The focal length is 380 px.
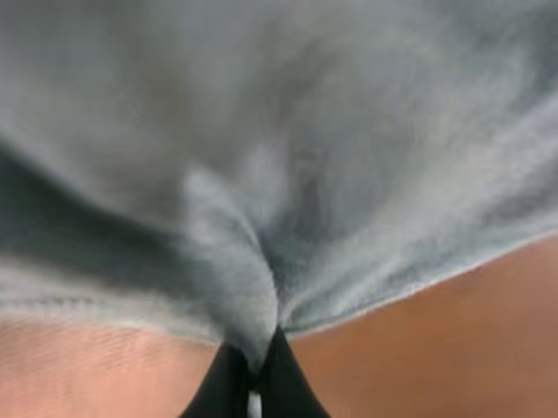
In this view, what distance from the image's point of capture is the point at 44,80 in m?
0.068

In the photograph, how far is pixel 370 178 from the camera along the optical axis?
0.081m

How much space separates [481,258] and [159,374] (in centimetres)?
9.1

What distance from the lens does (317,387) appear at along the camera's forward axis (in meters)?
0.113

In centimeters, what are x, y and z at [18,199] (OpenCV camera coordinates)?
(-5.8, -0.2, 8.0)

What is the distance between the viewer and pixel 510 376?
0.113 m

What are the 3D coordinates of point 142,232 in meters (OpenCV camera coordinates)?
(-0.032, 0.006, 0.088)

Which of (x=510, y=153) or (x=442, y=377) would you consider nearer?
(x=510, y=153)

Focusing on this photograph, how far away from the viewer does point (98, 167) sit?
0.260 feet

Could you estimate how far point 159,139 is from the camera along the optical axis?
0.077 meters

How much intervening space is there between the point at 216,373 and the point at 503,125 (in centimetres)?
7.3

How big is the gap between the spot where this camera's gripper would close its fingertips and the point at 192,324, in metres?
0.018

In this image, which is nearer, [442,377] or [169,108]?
[169,108]

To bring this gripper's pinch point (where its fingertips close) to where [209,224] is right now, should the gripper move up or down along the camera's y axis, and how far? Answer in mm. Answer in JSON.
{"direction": "up", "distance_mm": 30}

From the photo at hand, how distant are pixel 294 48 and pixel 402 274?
0.184ft

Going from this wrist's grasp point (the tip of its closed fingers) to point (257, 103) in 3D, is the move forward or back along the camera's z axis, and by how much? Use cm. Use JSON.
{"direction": "back", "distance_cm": 2.3}

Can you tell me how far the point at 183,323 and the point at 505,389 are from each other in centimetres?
9.9

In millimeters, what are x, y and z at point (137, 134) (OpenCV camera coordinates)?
(-29, -15, 76)

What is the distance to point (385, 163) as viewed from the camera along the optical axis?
7.9 centimetres

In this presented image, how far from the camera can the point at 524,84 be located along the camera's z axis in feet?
0.235

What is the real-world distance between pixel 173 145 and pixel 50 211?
3.3 cm

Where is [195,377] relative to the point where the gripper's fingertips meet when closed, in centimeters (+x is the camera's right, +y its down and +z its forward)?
(-1.8, 1.5, 1.3)

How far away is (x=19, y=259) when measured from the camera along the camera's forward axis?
86 millimetres

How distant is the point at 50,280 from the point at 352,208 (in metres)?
0.075

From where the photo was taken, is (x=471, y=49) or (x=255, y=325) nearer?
(x=471, y=49)
